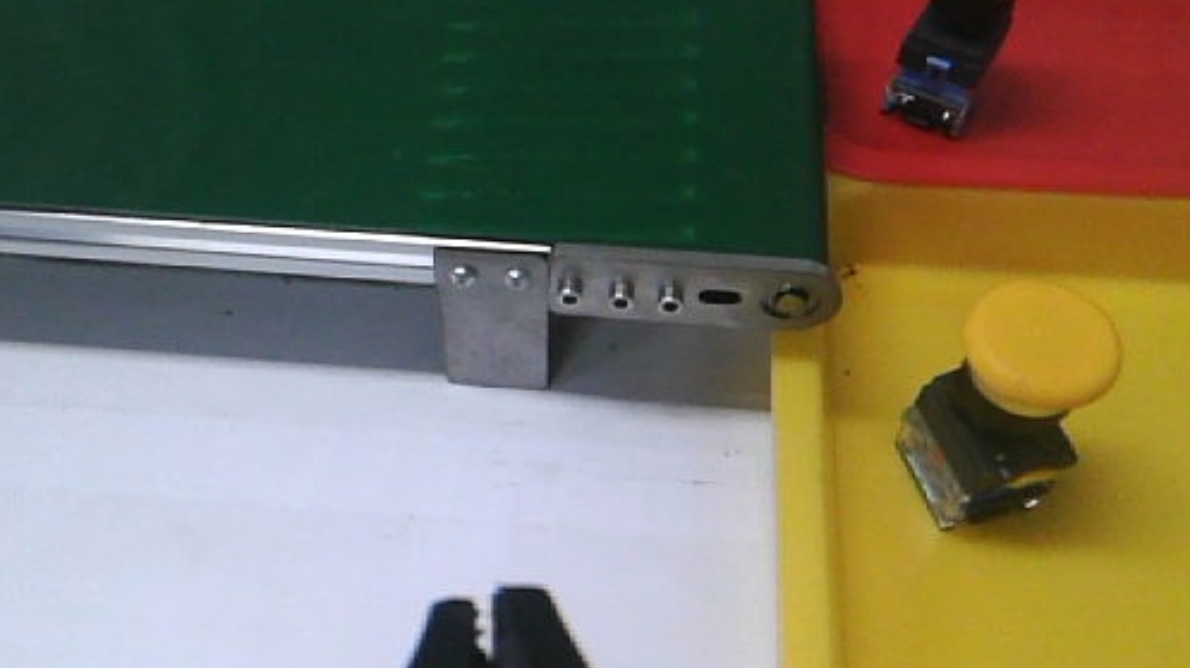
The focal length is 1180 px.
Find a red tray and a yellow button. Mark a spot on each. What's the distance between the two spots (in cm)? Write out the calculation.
Red tray: pixel (1116, 92), depth ≈ 44.8 cm
Yellow button: pixel (1042, 345), depth ≈ 29.6 cm
Difference across the image ≈ 14.0 cm
Depth difference = 44.8 − 29.6 = 15.2 cm
Straight-line distance = √(difference across the image² + depth difference²) = √(14.0² + 15.2²) = 20.7 cm
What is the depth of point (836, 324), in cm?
39.5
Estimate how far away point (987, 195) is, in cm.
38.6
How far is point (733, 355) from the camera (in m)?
0.392
